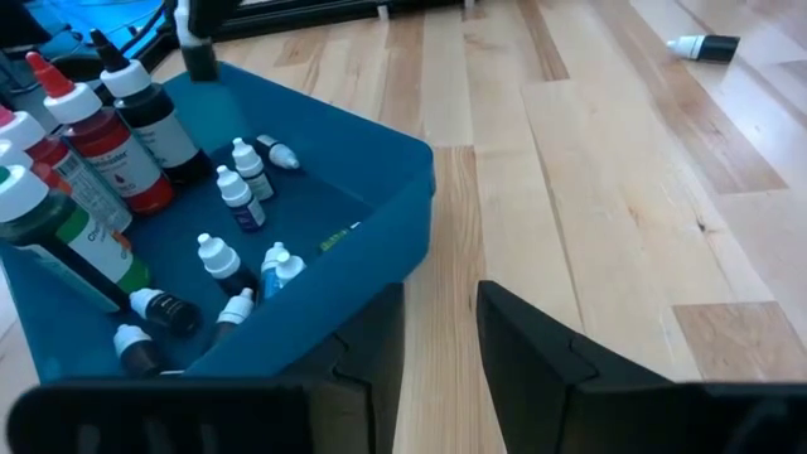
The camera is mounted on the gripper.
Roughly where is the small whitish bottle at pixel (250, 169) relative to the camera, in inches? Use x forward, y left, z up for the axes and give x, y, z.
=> 11.3, 4.3, 1.7
